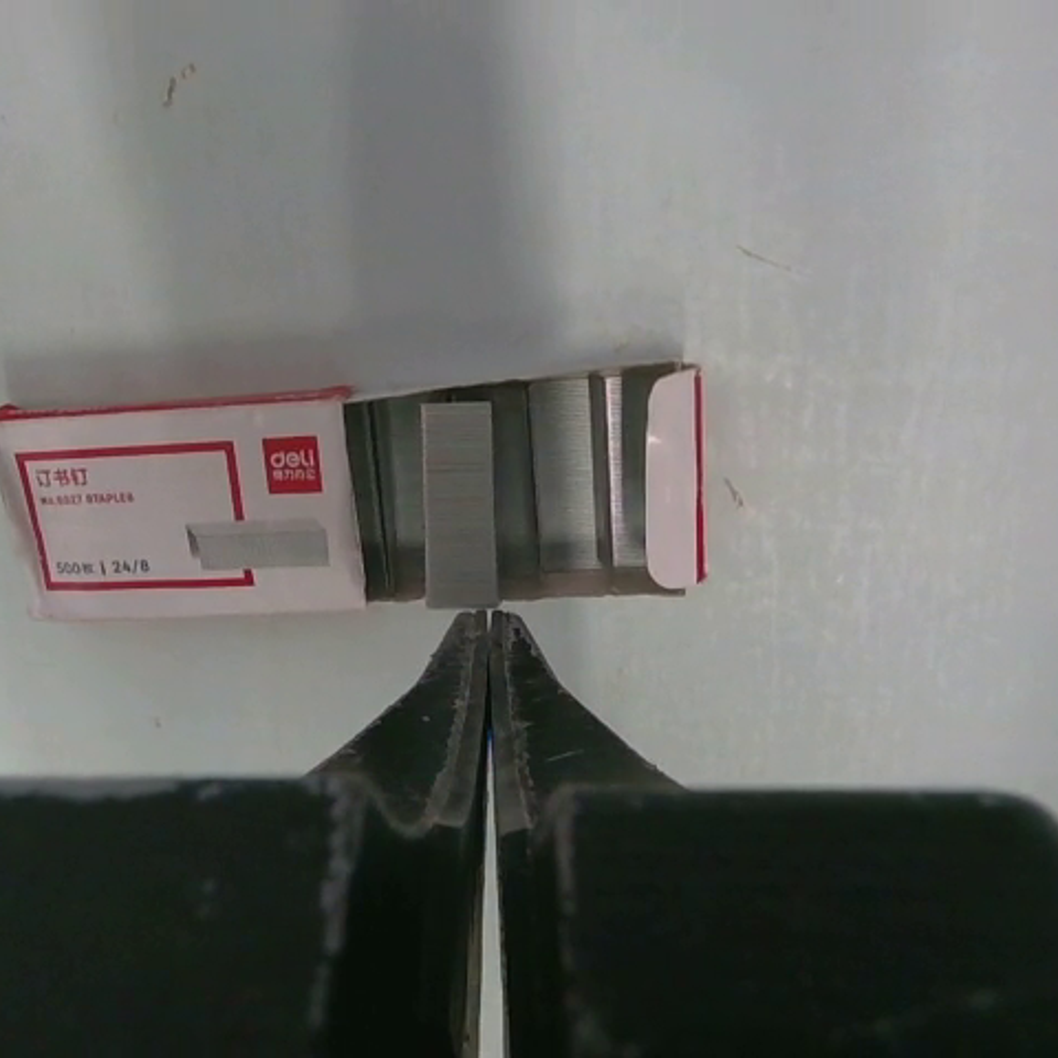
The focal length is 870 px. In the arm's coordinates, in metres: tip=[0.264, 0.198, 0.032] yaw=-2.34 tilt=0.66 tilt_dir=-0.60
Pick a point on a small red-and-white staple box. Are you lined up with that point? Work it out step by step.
Small red-and-white staple box: pixel (179, 508)
Where the gripper would land if lowered straight down: (502, 602)
Gap right in the image ≈ -0.056 m
Gap up in the image ≈ 0.021 m
Image right, in the arm's axes = (cos(yaw), sin(yaw)) = (cos(-2.34), sin(-2.34)) = (-0.696, -0.718)
Image up, in the arm's axes = (-sin(yaw), cos(yaw)) = (0.718, -0.696)
Move = gap right × image right + gap up × image up = -0.056 × (-0.696, -0.718) + 0.021 × (0.718, -0.696) = (0.054, 0.026) m
New position = tip + move = (0.264, 0.198) + (0.054, 0.026) = (0.318, 0.224) m
Distance to move = √(0.054² + 0.026²) = 0.060 m
Lined up (within 0.02 m)? 0.060 ≥ 0.02, so no
